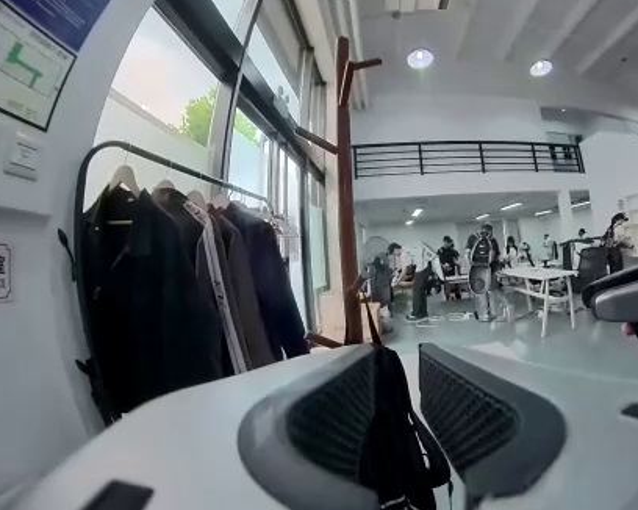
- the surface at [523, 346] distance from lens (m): 1.84
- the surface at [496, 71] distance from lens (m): 3.30
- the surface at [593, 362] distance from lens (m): 1.06
